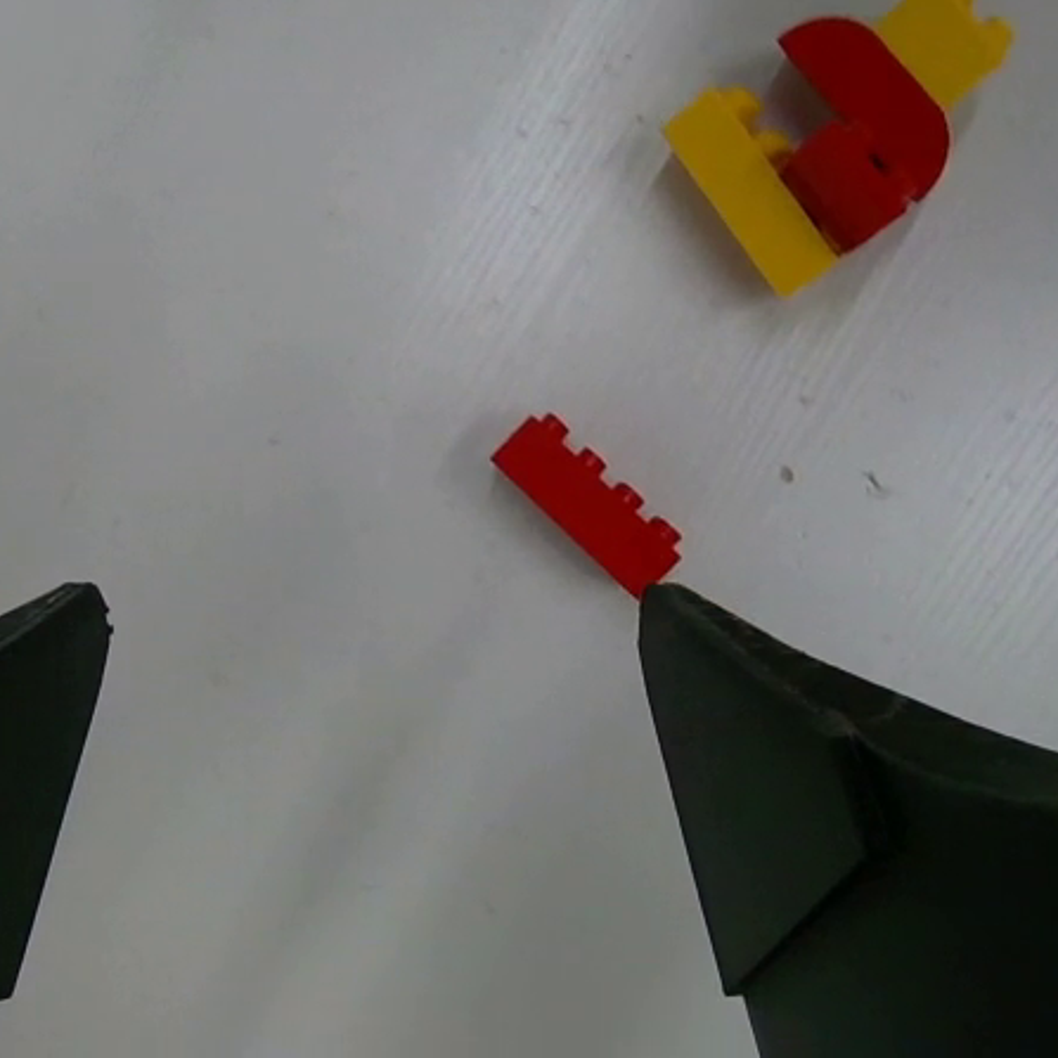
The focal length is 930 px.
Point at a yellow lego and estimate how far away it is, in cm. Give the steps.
Location: (730, 159)
Opposite edges: (697, 101), (822, 273)
Span in pixels = sqrt((822 - 697)**2 + (273 - 101)**2) = 213 px
Actual span ~ 6.3 cm
Distance from the camera = focal length * actual span / span in pixels = 930 * 6.3 / 213 = 27.5 cm
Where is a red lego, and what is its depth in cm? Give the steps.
Location: (628, 543)
Opposite edges: (565, 529), (607, 484)
Span in pixels = sqrt((607 - 565)**2 + (529 - 484)**2) = 62 px
Actual span ~ 1.9 cm
Distance from the camera = focal length * actual span / span in pixels = 930 * 1.9 / 62 = 28.5 cm
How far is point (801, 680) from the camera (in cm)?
10.0
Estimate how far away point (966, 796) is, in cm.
6.5
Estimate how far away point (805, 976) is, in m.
0.092
